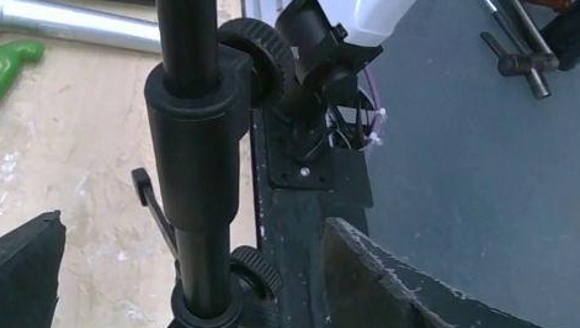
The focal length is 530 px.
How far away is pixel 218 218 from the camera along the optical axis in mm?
124

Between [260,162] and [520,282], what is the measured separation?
302 mm

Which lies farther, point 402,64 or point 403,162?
point 402,64

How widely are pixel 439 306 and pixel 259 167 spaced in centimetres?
44.5

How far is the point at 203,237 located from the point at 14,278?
0.04 meters

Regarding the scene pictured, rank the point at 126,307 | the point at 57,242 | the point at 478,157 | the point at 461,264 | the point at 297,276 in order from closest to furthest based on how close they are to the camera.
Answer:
the point at 57,242 → the point at 126,307 → the point at 297,276 → the point at 461,264 → the point at 478,157

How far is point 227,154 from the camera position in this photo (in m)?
0.11

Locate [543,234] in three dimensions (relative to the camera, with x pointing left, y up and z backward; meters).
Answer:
(-0.282, -0.079, -0.637)

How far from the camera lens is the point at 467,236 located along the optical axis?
0.59 metres

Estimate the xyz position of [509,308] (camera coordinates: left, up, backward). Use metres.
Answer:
(-0.218, -0.145, -0.570)

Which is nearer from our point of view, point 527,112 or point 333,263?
point 333,263

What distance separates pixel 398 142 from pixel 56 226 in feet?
1.70

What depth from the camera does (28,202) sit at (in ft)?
1.41

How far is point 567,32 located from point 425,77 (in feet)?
0.77

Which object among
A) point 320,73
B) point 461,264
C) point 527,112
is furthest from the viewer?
point 527,112

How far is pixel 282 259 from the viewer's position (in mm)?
498

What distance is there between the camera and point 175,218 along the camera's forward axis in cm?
12.3

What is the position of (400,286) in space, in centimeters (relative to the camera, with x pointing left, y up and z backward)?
(-1.9, -2.2, -9.8)

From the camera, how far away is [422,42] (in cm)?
71.7

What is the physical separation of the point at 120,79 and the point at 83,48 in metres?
0.05

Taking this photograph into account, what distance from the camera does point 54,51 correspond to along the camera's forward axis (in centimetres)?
50.4

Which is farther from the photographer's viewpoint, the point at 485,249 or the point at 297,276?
the point at 485,249

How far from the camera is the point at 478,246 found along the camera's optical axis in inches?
23.39
